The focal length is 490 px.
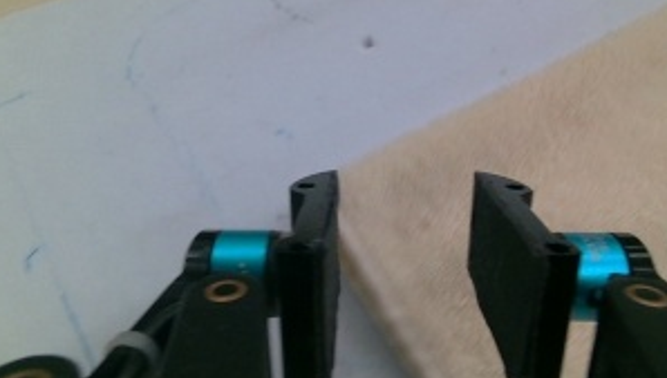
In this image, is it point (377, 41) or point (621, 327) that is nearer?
point (621, 327)

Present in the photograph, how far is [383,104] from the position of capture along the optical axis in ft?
0.63

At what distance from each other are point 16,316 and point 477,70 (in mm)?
188

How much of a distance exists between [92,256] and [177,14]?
0.11 metres

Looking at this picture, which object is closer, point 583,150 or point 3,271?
point 3,271

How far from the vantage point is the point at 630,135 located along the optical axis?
0.614 ft

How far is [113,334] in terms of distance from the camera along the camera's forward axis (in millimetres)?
152

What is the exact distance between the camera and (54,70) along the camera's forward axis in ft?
0.66

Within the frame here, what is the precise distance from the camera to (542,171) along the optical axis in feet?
0.59

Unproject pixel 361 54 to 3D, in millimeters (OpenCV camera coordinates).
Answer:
(12, -57, 206)

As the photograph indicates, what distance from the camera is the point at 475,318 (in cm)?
15.3

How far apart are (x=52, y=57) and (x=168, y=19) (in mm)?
49

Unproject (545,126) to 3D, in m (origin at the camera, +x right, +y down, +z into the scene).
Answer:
(0.084, -0.025, 0.189)

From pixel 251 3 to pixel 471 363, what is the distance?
174mm

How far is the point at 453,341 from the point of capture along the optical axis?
150 mm

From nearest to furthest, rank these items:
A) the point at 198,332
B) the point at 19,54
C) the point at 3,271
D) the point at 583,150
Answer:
the point at 198,332 < the point at 3,271 < the point at 583,150 < the point at 19,54

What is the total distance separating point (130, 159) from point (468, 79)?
0.14m

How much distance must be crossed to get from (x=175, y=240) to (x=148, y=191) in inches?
0.88

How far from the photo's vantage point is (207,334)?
62 mm

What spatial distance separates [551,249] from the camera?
0.08m

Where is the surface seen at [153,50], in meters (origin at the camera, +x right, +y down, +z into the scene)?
(-0.075, -0.058, 0.206)

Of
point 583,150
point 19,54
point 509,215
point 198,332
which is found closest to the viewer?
point 198,332
